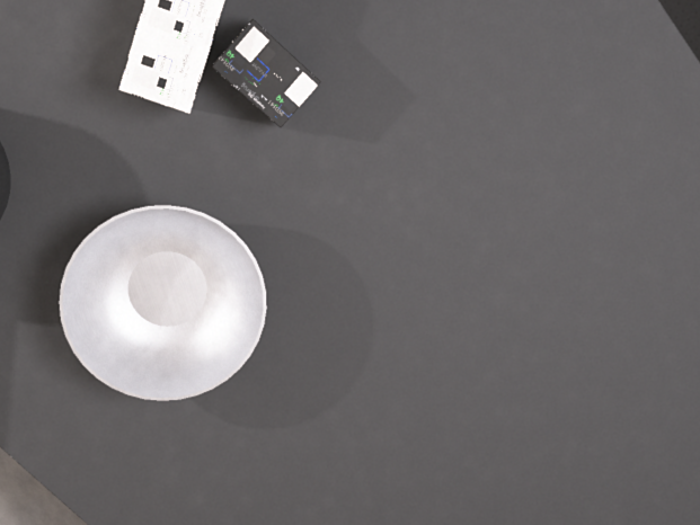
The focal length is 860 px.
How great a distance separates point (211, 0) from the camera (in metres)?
0.765

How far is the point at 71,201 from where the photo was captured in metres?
0.860

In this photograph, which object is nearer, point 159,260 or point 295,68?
point 295,68

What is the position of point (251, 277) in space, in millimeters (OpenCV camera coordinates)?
(-99, 15, 863)

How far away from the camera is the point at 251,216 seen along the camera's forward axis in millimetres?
893

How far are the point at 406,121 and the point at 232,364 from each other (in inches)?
12.20

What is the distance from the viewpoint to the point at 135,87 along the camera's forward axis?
0.771m

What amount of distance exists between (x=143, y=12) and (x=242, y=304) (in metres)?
0.302

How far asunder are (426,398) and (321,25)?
0.425 m

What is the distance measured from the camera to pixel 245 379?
0.932 m

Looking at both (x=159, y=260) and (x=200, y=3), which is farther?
(x=159, y=260)

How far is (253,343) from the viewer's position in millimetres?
858

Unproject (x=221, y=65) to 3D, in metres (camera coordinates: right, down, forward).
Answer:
(-0.120, -0.184, 0.800)

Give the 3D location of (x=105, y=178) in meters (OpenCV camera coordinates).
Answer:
(-0.246, -0.085, 0.860)

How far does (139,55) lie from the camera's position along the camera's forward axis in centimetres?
76.6

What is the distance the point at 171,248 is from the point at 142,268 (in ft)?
0.121

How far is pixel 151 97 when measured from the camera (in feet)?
2.544

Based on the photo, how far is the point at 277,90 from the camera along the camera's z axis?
0.813 metres

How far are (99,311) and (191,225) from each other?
129 millimetres

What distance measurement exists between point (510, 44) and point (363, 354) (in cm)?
36.7
